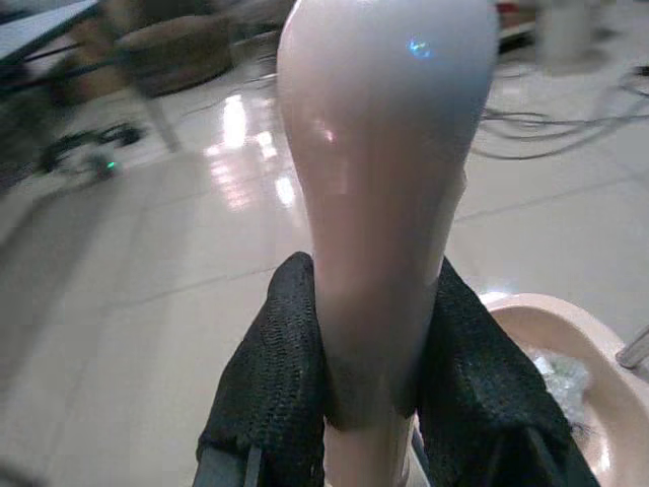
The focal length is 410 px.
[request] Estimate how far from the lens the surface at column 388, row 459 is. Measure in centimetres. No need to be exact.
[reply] Approximately 9 cm.
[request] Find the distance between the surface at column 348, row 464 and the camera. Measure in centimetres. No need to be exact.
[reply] Approximately 9 cm.
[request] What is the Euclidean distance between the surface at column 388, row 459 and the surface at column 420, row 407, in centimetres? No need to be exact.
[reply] Approximately 2 cm.
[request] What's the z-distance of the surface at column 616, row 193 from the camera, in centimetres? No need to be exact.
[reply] Approximately 104 cm.
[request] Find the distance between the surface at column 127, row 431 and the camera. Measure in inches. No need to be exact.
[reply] Approximately 35 in.
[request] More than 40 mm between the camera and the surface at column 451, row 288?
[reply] Yep.
